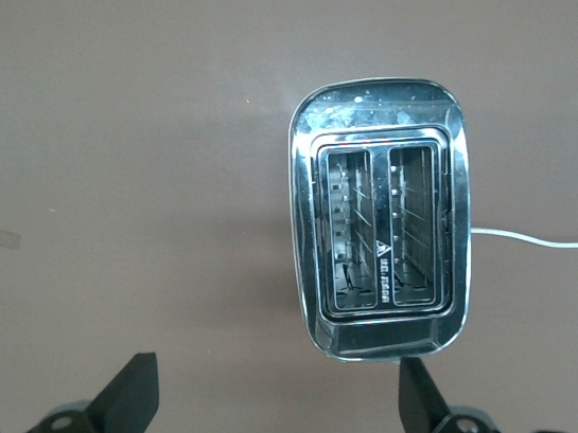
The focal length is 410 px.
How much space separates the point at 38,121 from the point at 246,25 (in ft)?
0.96

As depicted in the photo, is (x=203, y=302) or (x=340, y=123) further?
(x=203, y=302)

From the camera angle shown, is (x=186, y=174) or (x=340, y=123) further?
(x=186, y=174)

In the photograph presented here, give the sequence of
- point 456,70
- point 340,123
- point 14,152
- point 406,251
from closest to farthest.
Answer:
point 340,123 → point 406,251 → point 456,70 → point 14,152

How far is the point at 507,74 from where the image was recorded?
50.4 cm

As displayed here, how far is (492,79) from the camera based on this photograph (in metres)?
0.51

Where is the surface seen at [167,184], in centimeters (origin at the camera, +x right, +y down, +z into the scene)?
(-15.8, -4.1, 54.2)

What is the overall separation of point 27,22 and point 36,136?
0.14 meters

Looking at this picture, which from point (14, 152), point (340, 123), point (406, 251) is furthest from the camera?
point (14, 152)

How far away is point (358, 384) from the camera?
0.57 metres

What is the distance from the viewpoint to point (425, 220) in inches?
14.87

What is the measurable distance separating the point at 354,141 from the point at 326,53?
21.8 cm

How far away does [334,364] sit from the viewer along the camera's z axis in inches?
22.35

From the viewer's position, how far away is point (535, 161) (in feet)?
1.70

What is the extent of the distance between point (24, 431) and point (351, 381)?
0.47m

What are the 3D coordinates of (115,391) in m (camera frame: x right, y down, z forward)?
(-0.052, 0.052, 0.125)

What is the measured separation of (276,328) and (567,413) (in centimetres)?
43.8

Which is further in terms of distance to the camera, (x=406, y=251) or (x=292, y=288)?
(x=292, y=288)

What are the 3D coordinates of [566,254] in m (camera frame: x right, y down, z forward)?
(0.376, 0.052, 0.533)

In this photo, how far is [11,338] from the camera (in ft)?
1.90

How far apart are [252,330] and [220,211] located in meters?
0.17

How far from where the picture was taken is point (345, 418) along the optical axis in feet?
1.90

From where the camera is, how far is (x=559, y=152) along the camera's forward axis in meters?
0.52
